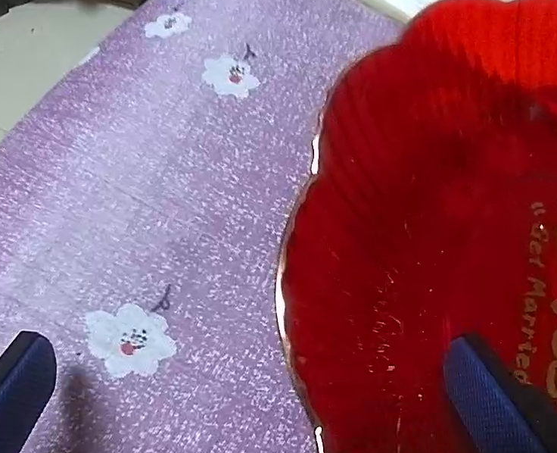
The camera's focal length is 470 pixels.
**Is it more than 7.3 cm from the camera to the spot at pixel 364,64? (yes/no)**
yes

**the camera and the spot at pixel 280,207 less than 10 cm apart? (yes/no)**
no

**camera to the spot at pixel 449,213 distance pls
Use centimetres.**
13.5 cm

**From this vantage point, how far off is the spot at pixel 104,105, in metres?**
0.158 m

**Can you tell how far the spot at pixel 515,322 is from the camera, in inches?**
4.7 in

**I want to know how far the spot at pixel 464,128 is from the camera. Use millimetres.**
142 mm

